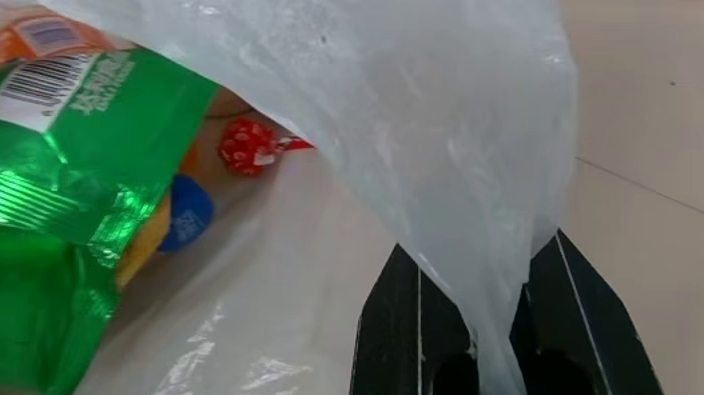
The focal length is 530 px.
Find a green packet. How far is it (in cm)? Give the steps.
Pixel: (95, 131)
Endpoints: (104, 54), (104, 328)
Span in pixels = 328 - 54 = 274 px
Physical span ~ 8.9 cm
Distance = focal length * physical span / span in pixels = 530 * 8.9 / 274 = 17.2 cm
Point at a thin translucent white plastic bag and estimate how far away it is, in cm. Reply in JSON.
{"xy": [333, 24], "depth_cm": 9.5}
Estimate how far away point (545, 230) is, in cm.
7.1
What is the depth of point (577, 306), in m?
0.063
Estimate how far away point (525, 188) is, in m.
0.073
